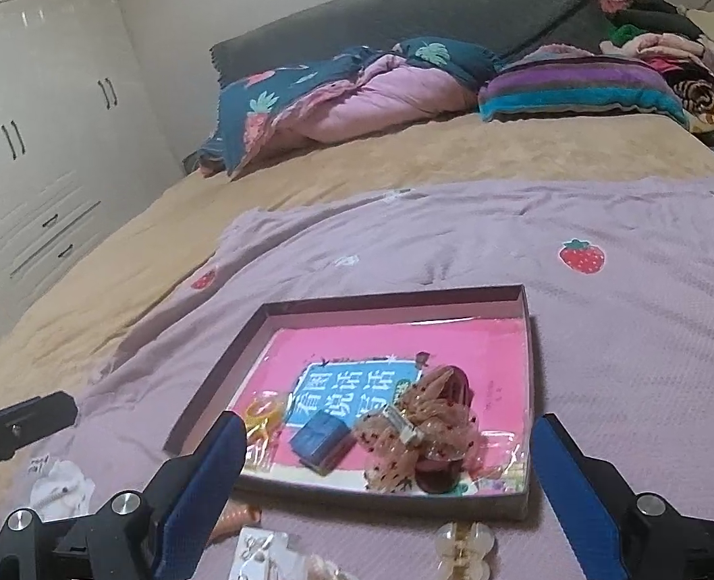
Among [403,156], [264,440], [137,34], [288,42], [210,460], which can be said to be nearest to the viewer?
[210,460]

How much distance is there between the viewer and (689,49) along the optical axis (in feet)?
3.193

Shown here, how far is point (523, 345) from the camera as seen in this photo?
0.364m

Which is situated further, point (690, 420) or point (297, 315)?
point (297, 315)

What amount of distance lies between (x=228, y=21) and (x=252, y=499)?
8.734 ft

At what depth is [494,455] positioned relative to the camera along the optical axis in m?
0.278

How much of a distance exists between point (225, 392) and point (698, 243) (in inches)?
23.38

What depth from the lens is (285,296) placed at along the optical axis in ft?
1.828

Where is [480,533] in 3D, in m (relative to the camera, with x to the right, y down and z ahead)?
(0.075, 0.151, 0.217)

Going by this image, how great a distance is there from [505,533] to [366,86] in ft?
4.471

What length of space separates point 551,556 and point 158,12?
3.196 metres

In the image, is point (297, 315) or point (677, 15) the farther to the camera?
point (677, 15)

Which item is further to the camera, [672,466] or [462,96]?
[462,96]

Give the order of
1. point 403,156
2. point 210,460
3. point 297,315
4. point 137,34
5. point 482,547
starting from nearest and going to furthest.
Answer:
point 210,460 < point 482,547 < point 297,315 < point 403,156 < point 137,34

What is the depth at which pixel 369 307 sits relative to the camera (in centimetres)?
45.5

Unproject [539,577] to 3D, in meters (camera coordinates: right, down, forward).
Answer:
(0.109, 0.176, 0.190)

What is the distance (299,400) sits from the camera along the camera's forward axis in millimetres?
387

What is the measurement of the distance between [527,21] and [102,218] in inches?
102.20

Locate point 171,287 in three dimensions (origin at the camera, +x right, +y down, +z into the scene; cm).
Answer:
(-35.6, -0.8, 74.1)

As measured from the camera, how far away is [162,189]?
2.694m

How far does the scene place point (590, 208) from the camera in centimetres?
52.9

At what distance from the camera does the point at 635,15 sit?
3.743 feet

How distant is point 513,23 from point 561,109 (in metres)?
0.946
